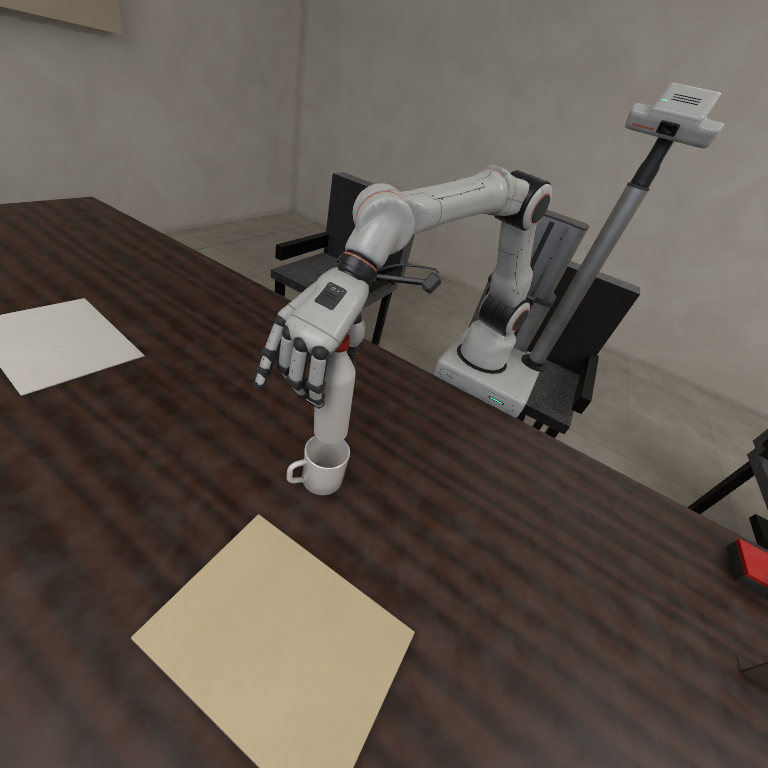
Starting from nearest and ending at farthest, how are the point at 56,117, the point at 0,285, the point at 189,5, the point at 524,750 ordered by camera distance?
the point at 524,750
the point at 0,285
the point at 56,117
the point at 189,5

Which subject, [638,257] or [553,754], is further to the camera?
[638,257]

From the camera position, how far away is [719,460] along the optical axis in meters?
2.471

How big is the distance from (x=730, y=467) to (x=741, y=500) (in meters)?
0.310

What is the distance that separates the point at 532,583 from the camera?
71.6 centimetres

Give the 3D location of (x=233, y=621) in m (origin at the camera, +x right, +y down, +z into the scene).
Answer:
(-0.226, 0.357, 0.554)

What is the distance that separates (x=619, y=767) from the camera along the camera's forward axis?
1.745ft

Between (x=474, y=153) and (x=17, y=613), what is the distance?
382.3 cm

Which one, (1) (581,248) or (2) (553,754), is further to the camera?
(1) (581,248)

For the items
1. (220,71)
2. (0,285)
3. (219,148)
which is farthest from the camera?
(219,148)

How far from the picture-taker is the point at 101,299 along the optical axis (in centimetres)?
110.1

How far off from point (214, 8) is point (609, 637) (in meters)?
4.253

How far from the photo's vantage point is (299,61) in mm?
3602

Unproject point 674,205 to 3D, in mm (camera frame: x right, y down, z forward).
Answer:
(2165, -1330, 2747)

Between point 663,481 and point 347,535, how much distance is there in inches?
90.21

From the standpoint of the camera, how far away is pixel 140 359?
0.947m

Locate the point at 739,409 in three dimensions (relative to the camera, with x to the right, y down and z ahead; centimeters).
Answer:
(298.0, 21.4, 309.0)

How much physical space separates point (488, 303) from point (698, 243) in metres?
2.800

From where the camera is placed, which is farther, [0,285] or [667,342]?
[667,342]

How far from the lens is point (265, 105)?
3.514 meters

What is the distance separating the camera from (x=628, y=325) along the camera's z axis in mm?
3260

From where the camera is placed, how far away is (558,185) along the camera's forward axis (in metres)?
3.043

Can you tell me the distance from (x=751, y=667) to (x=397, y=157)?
13.167 feet
